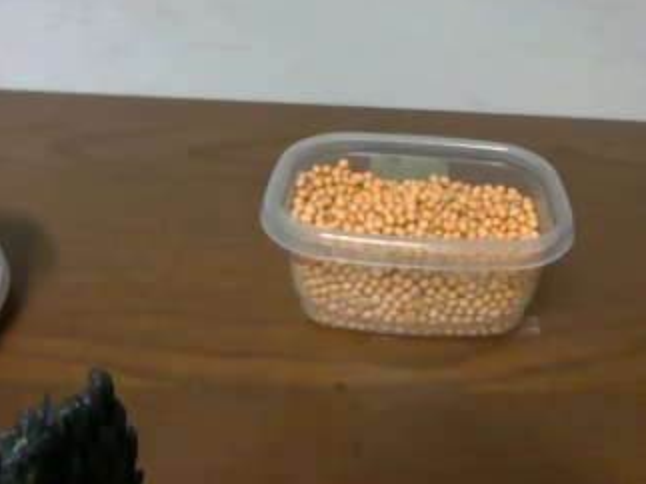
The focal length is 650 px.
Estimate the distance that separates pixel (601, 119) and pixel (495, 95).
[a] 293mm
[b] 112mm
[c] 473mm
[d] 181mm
[b]
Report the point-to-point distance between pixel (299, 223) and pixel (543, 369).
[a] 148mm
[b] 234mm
[a]
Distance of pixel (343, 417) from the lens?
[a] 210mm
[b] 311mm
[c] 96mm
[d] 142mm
[b]
